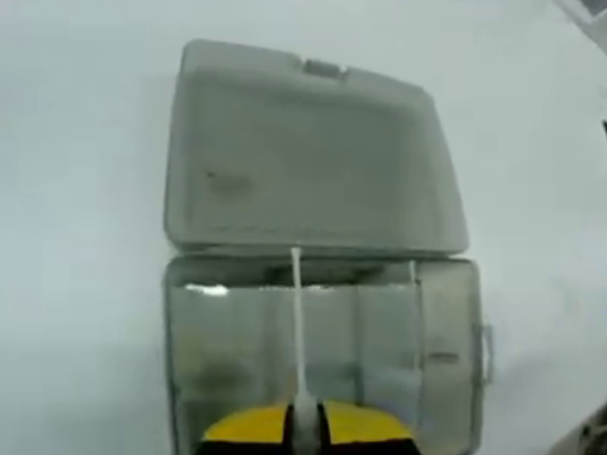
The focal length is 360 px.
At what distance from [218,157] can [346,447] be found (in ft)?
0.461

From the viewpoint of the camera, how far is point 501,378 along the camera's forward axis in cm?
23.8

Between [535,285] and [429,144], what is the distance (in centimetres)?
17.3

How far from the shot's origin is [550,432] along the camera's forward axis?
0.253 m

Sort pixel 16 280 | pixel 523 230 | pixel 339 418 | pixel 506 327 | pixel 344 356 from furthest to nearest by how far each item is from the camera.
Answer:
pixel 523 230 > pixel 506 327 > pixel 344 356 > pixel 16 280 > pixel 339 418

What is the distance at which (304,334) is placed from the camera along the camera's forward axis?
0.190 meters

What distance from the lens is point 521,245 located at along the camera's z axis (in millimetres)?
276

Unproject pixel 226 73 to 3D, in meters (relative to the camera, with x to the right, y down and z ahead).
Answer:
(-0.043, -0.088, 0.188)

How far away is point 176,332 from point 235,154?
0.094 m

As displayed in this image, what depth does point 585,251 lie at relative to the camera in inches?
12.93

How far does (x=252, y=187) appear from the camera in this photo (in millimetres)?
175

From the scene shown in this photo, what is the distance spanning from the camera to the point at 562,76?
16.83 inches

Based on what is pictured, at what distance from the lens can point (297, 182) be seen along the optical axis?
18.8 cm

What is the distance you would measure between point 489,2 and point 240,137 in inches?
18.18

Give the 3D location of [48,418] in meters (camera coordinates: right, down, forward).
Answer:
(-0.132, 0.096, 0.129)

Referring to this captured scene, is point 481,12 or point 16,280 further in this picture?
point 481,12

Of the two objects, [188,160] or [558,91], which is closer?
[188,160]
